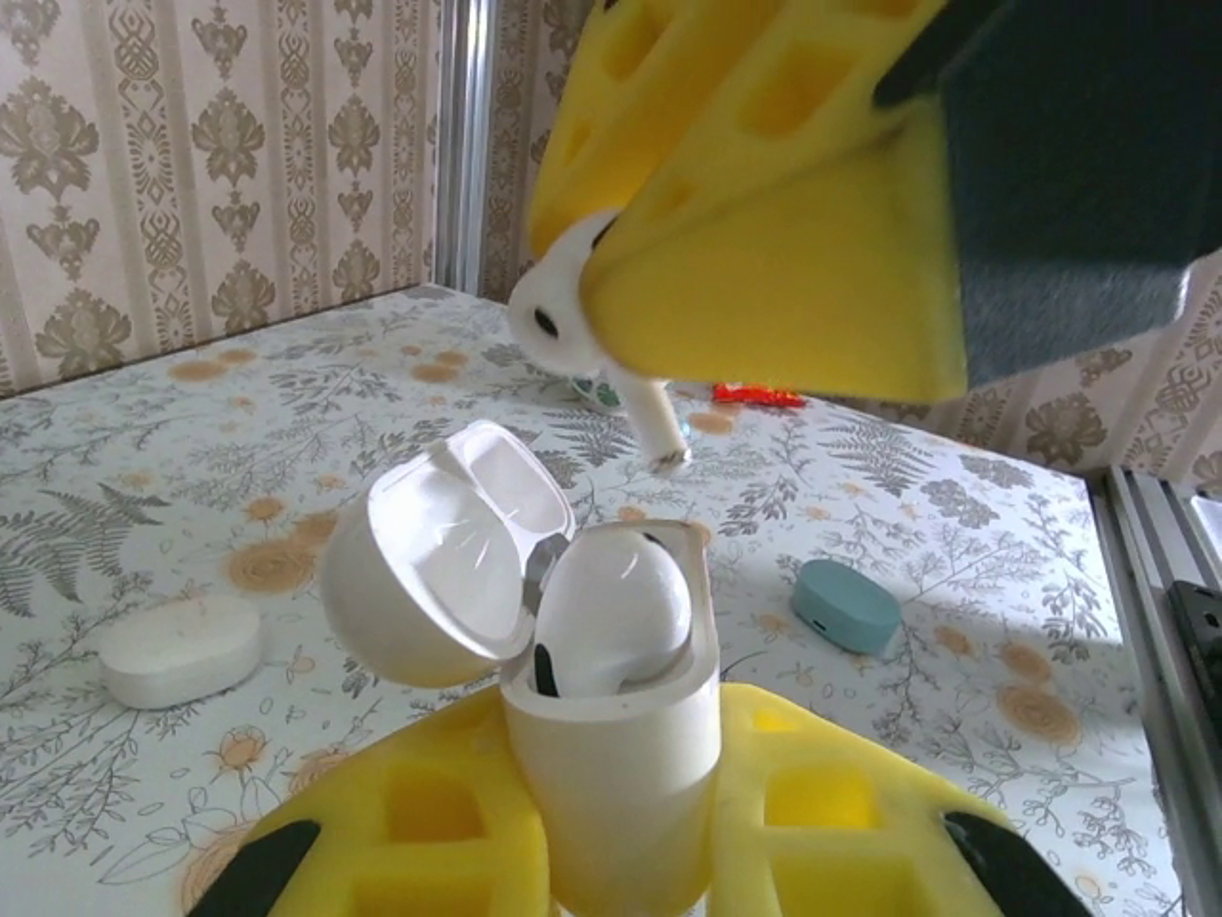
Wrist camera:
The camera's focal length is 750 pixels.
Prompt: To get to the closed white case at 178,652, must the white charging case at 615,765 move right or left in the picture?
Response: left

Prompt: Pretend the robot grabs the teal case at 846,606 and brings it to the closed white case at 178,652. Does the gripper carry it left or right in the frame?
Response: left

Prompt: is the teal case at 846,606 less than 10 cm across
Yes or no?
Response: yes

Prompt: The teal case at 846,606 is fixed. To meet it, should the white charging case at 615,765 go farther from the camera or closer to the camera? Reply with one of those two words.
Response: farther

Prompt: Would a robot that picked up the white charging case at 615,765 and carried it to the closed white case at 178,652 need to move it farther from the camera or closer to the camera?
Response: farther

